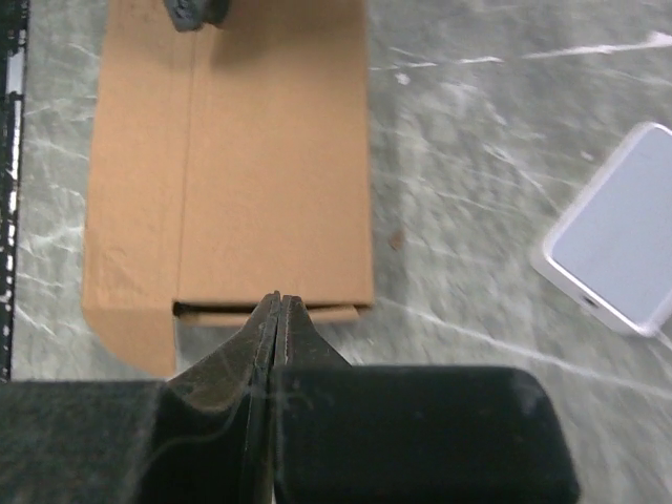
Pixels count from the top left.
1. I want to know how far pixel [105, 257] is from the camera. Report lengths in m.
0.210 metres.
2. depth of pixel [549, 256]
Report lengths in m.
0.256 metres.
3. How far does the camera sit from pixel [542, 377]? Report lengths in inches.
10.5 inches.
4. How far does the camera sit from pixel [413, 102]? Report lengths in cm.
29.2 centimetres.
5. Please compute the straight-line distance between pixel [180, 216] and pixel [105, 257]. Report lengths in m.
0.040 metres.
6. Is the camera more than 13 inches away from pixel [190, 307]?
No.
